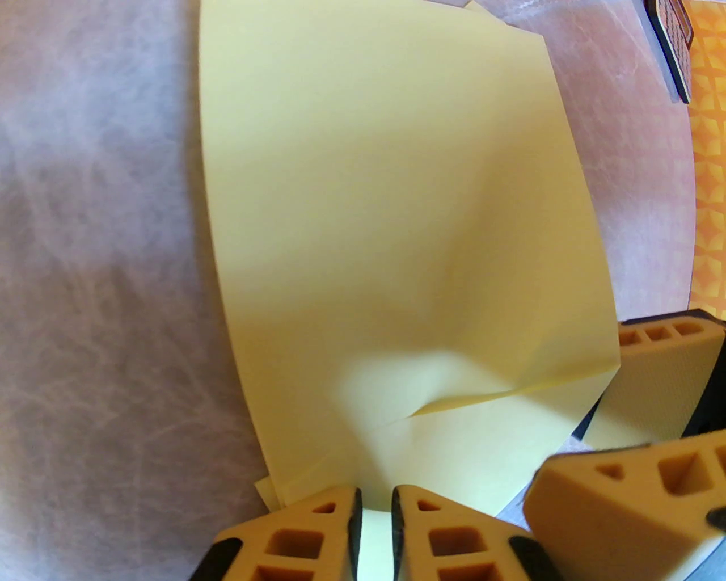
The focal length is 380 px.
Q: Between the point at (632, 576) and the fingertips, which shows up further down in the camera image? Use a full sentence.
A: In the camera image, the point at (632, 576) appears further down.
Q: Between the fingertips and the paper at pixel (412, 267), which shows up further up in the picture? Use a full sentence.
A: The paper at pixel (412, 267) is further up in the picture.
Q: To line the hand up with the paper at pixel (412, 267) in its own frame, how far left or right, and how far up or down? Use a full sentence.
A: In the gripper's own frame, pointing the fingers straight at the paper at pixel (412, 267) calls for a shift of 16 mm to the right and 52 mm up.
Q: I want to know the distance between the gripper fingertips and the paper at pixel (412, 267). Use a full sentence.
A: Distance from the claw tips to the paper at pixel (412, 267) is estimated at 57 mm.
